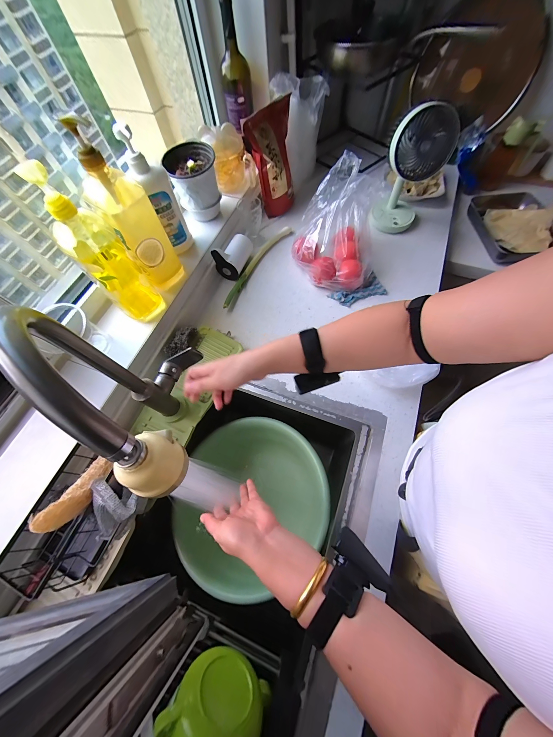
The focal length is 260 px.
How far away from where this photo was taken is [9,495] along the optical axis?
53.5cm

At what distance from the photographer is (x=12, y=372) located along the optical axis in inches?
6.55

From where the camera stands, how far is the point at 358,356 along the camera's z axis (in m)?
0.351

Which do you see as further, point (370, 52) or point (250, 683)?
point (370, 52)

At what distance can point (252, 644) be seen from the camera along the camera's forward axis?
44.6 cm

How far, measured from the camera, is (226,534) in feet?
1.045

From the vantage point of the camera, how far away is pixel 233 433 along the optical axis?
2.124 feet

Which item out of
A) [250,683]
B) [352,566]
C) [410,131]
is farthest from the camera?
[410,131]

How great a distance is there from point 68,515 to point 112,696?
0.781ft

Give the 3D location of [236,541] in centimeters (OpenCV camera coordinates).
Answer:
(-4.9, 20.8, 30.8)

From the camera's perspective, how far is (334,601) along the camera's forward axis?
0.862 feet

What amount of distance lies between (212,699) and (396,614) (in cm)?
29.5

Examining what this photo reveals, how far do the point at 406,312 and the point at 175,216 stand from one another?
549 mm

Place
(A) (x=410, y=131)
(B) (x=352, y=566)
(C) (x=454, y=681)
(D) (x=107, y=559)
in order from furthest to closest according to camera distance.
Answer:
(A) (x=410, y=131), (D) (x=107, y=559), (B) (x=352, y=566), (C) (x=454, y=681)

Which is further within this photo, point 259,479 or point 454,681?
point 259,479

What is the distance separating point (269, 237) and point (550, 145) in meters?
0.952

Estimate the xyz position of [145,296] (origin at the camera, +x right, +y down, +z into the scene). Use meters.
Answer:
(-0.295, -0.162, 0.579)

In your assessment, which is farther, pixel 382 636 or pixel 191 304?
pixel 191 304

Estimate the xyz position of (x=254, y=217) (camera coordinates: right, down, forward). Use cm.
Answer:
(-5.8, -40.5, 68.8)

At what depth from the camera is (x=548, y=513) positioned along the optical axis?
0.502ft

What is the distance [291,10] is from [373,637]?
1.175 metres

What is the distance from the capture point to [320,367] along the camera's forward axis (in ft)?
1.192

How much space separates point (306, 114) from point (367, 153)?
332 millimetres
